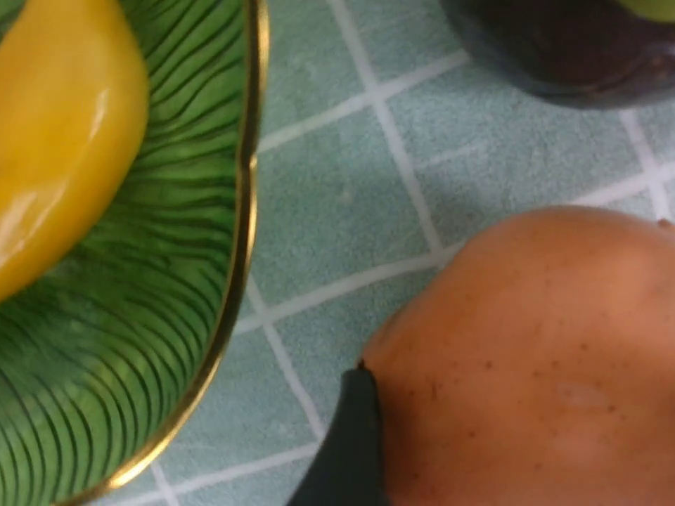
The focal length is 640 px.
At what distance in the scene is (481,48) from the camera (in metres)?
0.11

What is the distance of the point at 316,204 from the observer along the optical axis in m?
0.15

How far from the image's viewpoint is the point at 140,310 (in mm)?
141

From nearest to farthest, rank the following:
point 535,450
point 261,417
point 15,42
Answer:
point 535,450 → point 15,42 → point 261,417

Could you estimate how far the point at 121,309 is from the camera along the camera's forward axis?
14.2 cm

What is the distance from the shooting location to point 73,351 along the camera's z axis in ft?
0.48

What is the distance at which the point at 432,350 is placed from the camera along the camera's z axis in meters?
0.10

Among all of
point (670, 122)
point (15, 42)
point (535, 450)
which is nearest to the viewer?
point (535, 450)

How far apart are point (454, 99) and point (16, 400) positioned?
123mm

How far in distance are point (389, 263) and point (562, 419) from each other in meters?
0.07

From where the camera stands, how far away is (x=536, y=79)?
106 mm

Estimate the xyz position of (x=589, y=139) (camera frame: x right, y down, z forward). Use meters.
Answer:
(0.053, -0.024, 0.137)

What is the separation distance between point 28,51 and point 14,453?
97mm

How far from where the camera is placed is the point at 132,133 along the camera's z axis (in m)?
0.12

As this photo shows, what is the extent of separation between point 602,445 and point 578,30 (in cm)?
5.8

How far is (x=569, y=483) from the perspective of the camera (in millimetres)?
85

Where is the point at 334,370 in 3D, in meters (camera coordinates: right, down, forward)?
(-0.001, 0.029, 0.156)

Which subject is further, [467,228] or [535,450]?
[467,228]

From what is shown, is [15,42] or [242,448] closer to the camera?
[15,42]

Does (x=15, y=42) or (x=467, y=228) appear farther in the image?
(x=467, y=228)

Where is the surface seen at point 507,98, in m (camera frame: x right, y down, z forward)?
(0.035, -0.032, 0.136)

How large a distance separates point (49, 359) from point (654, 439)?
0.411ft

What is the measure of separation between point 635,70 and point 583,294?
0.04 meters
